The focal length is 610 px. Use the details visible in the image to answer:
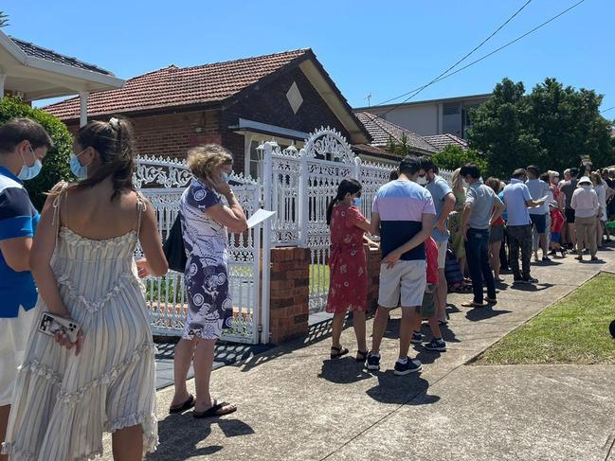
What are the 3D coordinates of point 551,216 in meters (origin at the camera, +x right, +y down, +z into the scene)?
(4.88, -0.29, 12.18)

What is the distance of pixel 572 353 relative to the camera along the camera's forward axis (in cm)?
523

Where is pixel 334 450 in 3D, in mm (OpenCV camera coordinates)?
(152, 1260, 3480)

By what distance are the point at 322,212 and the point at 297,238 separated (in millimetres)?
620

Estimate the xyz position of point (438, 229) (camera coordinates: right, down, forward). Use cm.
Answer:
(137, -1, 636)

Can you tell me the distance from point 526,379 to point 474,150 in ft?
73.8

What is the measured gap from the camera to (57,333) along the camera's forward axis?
2.44m

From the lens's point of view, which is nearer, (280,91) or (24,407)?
(24,407)

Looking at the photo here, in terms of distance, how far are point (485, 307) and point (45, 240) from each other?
19.7 feet

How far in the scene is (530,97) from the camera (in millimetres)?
27133

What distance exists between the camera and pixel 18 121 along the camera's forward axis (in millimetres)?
3093

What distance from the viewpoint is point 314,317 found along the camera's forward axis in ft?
22.9

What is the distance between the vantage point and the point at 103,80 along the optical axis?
1157 centimetres

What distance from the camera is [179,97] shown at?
44.8 feet

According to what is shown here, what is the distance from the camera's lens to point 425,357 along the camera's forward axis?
5.42 m

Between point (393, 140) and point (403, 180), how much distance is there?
1908cm

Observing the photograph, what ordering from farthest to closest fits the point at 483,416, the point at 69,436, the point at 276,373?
the point at 276,373, the point at 483,416, the point at 69,436

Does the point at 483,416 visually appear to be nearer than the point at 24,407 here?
No

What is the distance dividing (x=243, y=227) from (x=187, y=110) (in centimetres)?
942

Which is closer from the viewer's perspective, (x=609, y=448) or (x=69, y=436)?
(x=69, y=436)

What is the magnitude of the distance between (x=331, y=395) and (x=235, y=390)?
76 centimetres

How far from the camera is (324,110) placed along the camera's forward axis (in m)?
17.2

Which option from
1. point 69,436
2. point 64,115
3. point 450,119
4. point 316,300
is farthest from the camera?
point 450,119
